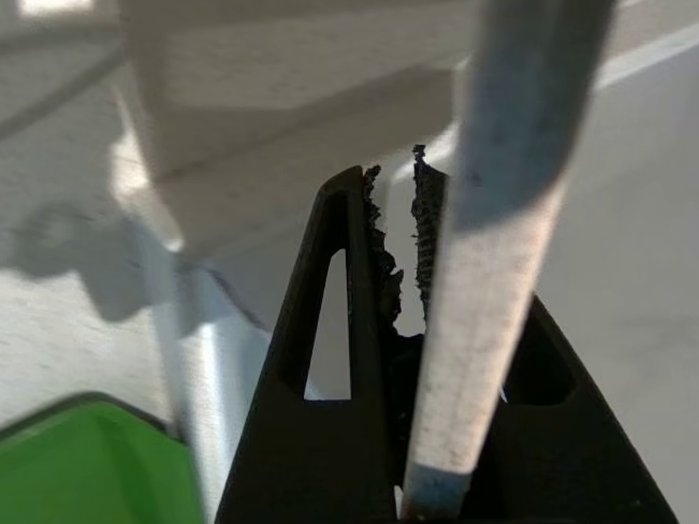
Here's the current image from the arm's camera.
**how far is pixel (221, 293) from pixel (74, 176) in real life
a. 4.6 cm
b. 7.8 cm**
b. 7.8 cm

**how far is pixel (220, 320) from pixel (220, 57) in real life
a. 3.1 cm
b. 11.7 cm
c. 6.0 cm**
b. 11.7 cm

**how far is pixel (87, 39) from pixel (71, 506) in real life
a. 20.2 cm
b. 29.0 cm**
b. 29.0 cm

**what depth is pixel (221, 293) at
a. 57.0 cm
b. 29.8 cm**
b. 29.8 cm

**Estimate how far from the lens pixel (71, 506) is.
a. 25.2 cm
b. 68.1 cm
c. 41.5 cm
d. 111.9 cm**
c. 41.5 cm

